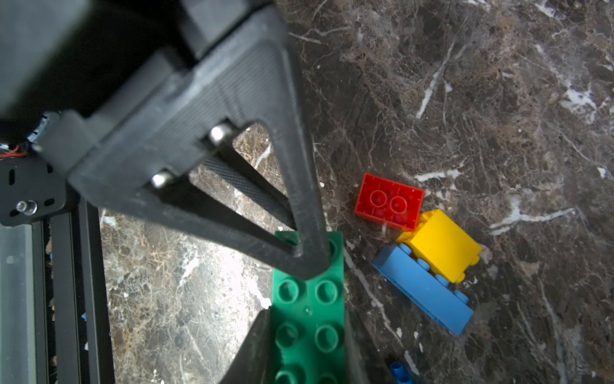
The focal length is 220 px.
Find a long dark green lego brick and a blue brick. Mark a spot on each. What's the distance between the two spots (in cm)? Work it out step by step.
Long dark green lego brick: at (308, 320), depth: about 8.8 cm
Blue brick: at (442, 303), depth: about 14.8 cm
Difference in the image plane: about 9.6 cm
Depth difference = 14.8 - 8.8 = 6.0 cm
Distance = sqrt(difference in the image plane^2 + depth difference^2) = sqrt(9.6^2 + 6.0^2) = 11.3 cm
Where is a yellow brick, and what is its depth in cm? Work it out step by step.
Position in the image: (440, 243)
Opposite edges: (427, 262), (457, 225)
Size in the image = sqrt((457 - 427)^2 + (262 - 225)^2) = 48 px
Physical size: about 3.3 cm
Distance = focal length * physical size / size in the image = 220 * 3.3 / 48 = 15.1 cm
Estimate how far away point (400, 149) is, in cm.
19.9
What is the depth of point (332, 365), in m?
0.08
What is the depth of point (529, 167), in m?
0.19
